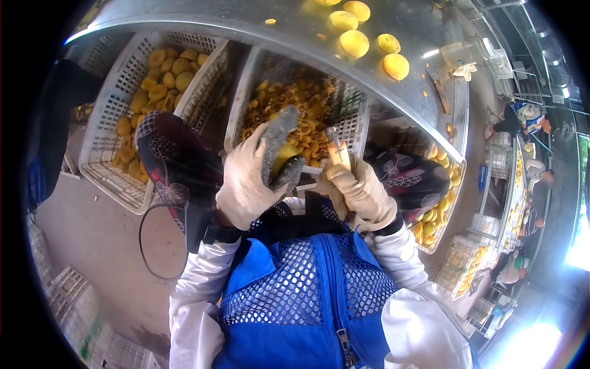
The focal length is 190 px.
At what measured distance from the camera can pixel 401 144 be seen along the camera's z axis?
797 mm

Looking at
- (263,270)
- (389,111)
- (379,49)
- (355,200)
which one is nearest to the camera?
(263,270)

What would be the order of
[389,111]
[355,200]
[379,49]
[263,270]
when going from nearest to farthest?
[263,270] → [355,200] → [379,49] → [389,111]

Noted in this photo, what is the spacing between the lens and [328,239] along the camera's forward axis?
209 mm

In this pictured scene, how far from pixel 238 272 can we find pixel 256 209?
9.8cm

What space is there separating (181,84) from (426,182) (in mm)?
768

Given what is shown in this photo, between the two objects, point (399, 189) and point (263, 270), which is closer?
point (263, 270)

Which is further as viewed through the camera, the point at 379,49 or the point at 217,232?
the point at 379,49

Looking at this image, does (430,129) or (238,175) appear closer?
(238,175)

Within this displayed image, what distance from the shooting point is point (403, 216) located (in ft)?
1.294

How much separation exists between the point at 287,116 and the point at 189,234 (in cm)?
18.2

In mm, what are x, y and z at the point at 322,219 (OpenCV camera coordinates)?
(16, 46, 301)

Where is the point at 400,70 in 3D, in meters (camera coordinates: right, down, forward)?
(0.201, -0.276, 0.333)

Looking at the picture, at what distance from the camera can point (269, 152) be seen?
188mm

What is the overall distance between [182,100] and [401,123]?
984 millimetres

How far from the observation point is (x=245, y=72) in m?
0.364

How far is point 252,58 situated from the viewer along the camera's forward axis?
1.181 feet

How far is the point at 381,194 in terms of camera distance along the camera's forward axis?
26.2 cm

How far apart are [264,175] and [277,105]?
0.483 m

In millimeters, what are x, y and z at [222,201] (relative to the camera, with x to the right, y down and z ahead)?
(-118, 14, 226)

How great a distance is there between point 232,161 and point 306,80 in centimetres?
61.6

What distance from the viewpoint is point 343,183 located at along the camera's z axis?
240mm

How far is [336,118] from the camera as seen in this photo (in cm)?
65.5
